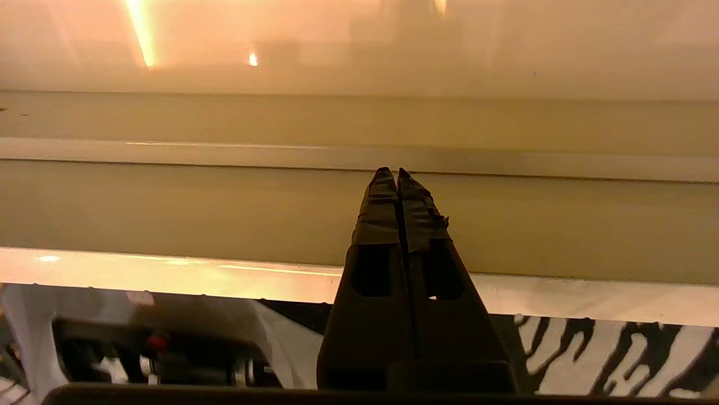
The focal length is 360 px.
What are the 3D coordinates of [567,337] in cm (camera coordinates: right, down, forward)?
(41.9, 27.4, 72.7)

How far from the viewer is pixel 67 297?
1.427 ft

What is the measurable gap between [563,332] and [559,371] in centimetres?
14.0

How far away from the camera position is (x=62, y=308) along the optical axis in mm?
450

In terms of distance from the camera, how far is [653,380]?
2.537 feet

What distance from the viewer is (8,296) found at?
45.9 centimetres

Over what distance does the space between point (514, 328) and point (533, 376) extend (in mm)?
182

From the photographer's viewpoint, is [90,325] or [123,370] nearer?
[90,325]

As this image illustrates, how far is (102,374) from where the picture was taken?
0.57 m

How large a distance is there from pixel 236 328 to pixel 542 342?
63.0 cm

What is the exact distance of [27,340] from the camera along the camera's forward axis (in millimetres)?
496

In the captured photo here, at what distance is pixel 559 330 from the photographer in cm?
71.7

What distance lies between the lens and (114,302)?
16.90 inches

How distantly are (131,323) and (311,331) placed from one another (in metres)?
0.23

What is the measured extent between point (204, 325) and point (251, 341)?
59mm

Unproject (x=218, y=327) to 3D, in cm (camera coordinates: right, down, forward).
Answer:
(-17.3, 15.0, 43.2)

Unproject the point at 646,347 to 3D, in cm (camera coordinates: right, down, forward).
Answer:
(57.2, 29.0, 71.6)

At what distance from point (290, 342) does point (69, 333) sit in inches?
12.34

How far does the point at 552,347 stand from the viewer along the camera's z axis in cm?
75.1
